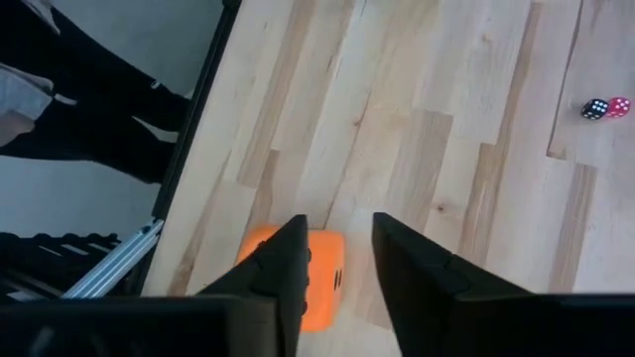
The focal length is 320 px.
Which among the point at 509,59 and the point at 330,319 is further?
the point at 509,59

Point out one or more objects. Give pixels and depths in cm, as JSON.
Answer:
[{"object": "orange-red die", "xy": [319, 283], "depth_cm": 24.8}]

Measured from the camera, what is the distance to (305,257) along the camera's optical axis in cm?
9.1

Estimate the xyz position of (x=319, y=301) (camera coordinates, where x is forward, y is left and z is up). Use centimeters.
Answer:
(24.6, -0.3, -9.6)

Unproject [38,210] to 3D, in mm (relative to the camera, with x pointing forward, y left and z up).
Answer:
(1235, 1073, -134)

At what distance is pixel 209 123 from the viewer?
14.95 inches

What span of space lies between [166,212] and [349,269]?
220 mm

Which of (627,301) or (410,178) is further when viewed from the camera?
(410,178)

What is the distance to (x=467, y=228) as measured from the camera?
305 millimetres

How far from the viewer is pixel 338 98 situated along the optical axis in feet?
1.154

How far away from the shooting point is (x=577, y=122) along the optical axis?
0.299m

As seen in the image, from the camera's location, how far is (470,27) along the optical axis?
0.333 meters

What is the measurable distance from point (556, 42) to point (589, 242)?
193 mm

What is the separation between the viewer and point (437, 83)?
33.2cm

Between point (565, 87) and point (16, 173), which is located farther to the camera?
point (16, 173)

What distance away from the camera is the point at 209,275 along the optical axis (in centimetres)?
35.2

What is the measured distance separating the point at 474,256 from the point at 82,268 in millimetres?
489

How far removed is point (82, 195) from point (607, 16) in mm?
1465
